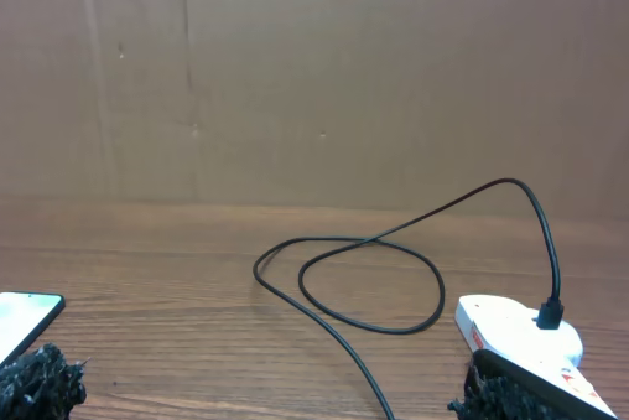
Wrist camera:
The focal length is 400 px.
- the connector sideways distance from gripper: Right by 20.3 centimetres.
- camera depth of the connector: 29.3 centimetres.
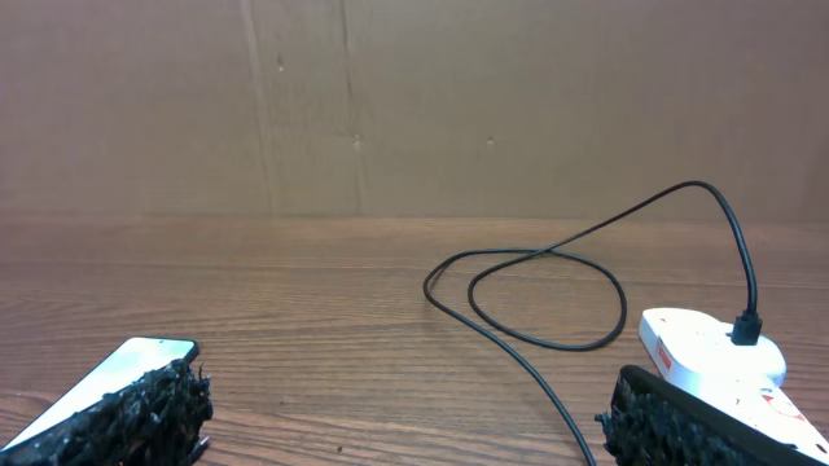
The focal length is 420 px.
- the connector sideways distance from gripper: Right by 23.8 centimetres.
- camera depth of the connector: 29.4 centimetres.
